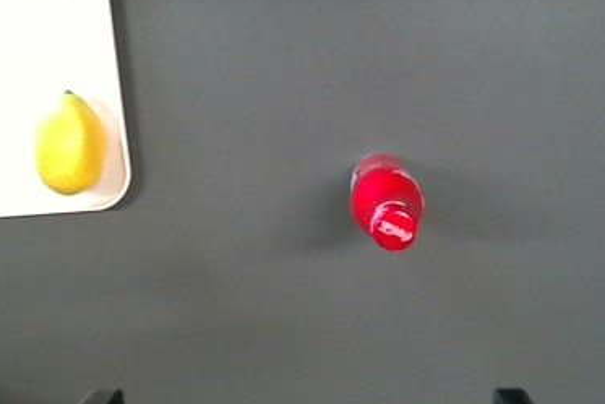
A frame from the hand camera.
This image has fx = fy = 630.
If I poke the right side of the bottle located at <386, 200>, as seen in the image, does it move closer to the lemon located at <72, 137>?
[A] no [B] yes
[B] yes
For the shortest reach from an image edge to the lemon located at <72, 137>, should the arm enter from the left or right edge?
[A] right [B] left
[B] left
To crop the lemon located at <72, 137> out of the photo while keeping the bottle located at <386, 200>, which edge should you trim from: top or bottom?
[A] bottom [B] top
[B] top
